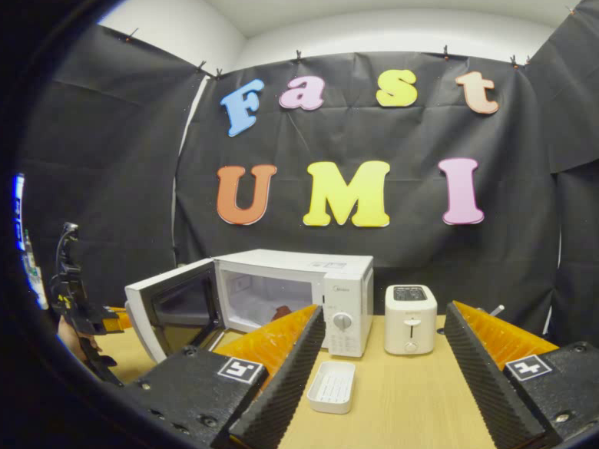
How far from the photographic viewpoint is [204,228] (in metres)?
1.14

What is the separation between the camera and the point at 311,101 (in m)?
1.10

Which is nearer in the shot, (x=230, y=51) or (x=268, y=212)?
(x=268, y=212)

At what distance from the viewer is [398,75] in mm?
963

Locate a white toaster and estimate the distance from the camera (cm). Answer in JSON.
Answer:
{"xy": [409, 309], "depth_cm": 48.8}

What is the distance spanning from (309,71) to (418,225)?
107.8 cm

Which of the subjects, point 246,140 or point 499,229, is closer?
point 499,229

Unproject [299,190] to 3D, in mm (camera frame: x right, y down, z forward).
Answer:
(-1, -165, 1075)

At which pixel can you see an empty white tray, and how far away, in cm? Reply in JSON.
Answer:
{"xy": [332, 387], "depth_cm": 37.2}

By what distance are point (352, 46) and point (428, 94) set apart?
64.2 cm

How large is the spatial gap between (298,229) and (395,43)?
133.5 centimetres

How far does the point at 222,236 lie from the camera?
1138 millimetres

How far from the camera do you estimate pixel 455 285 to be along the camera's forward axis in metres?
0.79

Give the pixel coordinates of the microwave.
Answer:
(299, 298)

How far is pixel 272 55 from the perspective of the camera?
1.29 metres

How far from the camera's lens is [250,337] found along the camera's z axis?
0.379ft

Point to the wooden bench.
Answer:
(402, 405)

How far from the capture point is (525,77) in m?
0.63

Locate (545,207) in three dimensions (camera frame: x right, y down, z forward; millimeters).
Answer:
(956, -64, 615)

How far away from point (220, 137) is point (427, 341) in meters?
1.30

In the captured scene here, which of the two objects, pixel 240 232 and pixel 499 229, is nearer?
pixel 499 229
